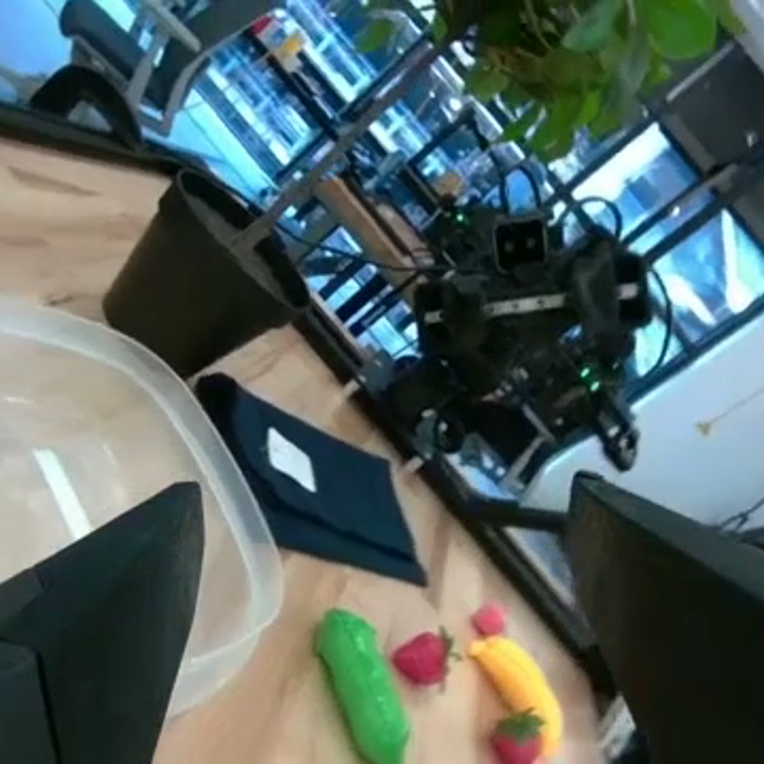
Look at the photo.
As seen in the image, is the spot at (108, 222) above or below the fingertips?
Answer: Above
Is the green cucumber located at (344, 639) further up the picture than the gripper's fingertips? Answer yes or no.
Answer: No
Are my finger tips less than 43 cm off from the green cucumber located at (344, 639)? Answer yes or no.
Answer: Yes
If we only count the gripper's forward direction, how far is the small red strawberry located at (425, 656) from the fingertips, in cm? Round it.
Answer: ~26 cm
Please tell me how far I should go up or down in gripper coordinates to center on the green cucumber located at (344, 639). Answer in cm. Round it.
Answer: Down: 21 cm
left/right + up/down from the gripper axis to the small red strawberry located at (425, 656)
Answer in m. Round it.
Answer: Right: 0.06 m, down: 0.26 m
